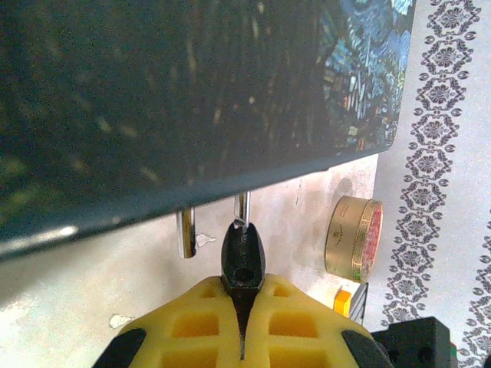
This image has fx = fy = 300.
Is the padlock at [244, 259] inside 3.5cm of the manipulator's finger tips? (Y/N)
Y
